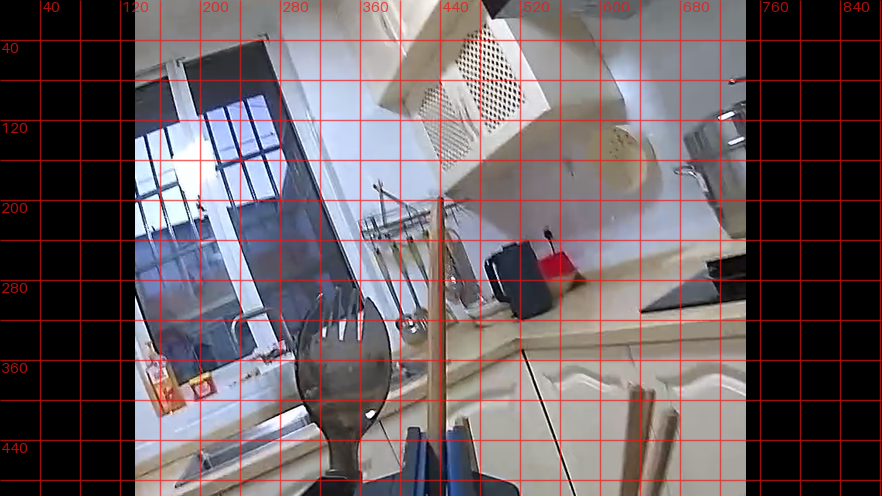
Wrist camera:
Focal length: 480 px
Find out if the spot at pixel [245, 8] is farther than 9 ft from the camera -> no
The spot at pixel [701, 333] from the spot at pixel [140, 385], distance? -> approx. 5.3 ft
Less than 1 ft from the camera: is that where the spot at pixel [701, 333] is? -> no
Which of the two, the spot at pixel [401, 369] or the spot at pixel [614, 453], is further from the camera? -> the spot at pixel [401, 369]
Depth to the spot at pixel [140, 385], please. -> approx. 4.4 ft
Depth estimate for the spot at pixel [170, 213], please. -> approx. 5.3 ft
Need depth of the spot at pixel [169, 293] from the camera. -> approx. 5.1 ft
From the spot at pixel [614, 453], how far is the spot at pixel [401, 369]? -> approx. 2.3 ft
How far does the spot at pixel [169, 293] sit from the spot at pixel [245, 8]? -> approx. 4.0 ft
